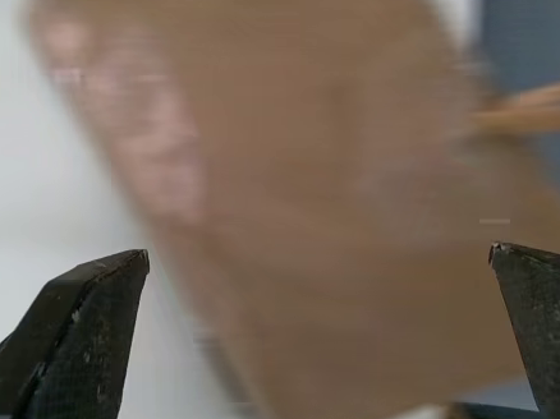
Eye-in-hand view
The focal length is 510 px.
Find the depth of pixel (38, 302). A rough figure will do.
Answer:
I'd say 0.07 meters.
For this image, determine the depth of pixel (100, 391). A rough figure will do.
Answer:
It's roughly 0.08 meters from the lens.
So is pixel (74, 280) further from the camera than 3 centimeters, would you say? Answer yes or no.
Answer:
Yes.
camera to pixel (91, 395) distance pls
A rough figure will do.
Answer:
That's 0.07 meters.
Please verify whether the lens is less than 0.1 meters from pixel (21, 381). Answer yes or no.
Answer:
Yes.
